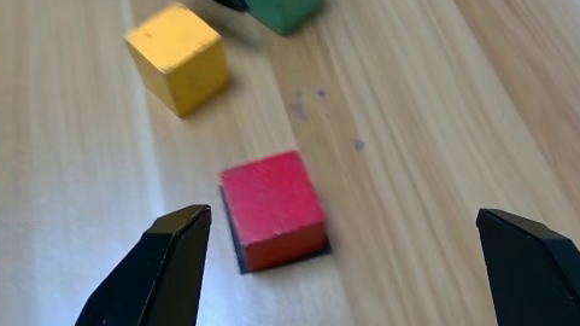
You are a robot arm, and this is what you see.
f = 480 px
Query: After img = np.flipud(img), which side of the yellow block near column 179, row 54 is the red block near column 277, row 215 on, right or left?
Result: Right
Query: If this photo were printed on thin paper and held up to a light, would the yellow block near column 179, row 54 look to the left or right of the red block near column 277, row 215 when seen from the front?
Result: Left
